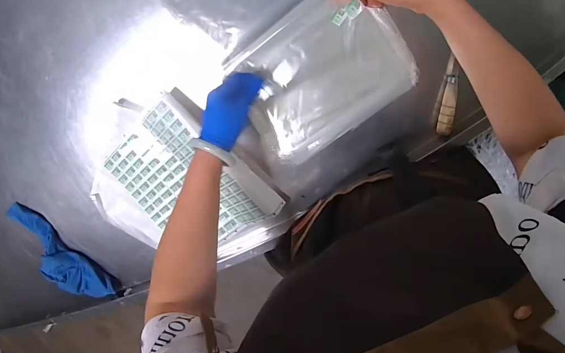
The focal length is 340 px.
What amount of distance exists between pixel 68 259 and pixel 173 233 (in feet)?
1.331

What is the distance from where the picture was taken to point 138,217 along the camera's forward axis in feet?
1.906

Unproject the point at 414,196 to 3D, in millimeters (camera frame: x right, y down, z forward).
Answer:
(149, 27, 369)

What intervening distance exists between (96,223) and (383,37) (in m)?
0.604

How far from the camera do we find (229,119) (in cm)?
42.4

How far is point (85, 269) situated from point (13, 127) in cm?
32.7

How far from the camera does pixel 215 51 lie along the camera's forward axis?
1.556 ft

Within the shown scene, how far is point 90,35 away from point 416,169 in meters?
0.534

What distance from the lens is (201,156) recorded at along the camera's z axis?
412 mm

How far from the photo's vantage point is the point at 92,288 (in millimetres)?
632

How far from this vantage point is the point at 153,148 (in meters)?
0.525

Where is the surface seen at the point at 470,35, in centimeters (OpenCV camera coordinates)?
(19.8, -13.5, 29.3)

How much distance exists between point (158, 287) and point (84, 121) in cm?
33.1

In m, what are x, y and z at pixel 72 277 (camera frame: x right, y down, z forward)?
(-0.443, 0.238, 0.620)

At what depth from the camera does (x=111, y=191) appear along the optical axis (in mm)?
561

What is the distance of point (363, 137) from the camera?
514 millimetres

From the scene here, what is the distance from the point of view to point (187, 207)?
1.312ft
